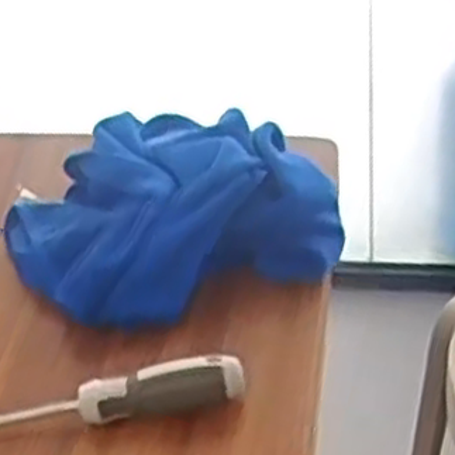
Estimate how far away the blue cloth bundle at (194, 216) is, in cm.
64.6
